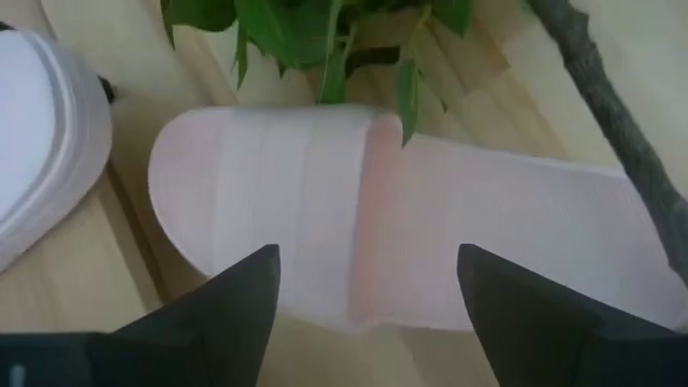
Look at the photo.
> Reading the picture downward from its upper edge, which comes last, the green plant seen at (302, 30) or the pink slide seen at (295, 177)?
the pink slide
> With scissors working down from the picture's top, which of the pink slide seen at (295, 177) or the green plant seen at (302, 30) do they reach first?
the green plant
